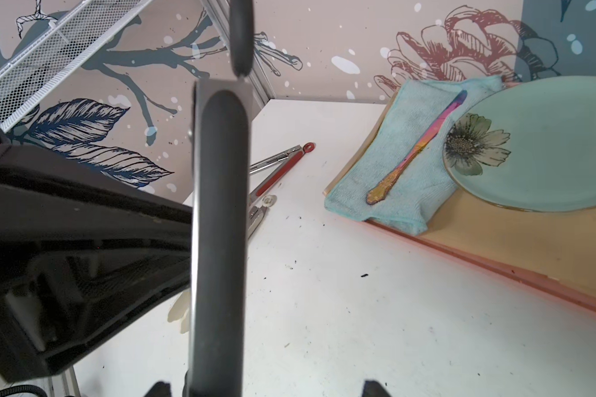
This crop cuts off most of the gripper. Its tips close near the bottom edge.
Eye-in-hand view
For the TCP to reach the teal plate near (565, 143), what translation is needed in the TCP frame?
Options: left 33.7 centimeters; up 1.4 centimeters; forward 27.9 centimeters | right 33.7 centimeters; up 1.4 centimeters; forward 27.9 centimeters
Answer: right 33.7 centimeters; up 1.4 centimeters; forward 27.9 centimeters
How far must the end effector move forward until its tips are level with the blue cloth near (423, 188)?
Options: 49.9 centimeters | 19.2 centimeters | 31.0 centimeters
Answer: 31.0 centimeters
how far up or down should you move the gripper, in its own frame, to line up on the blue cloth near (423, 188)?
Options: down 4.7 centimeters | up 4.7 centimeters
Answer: down 4.7 centimeters
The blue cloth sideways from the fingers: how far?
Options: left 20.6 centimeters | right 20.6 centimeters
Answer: right 20.6 centimeters
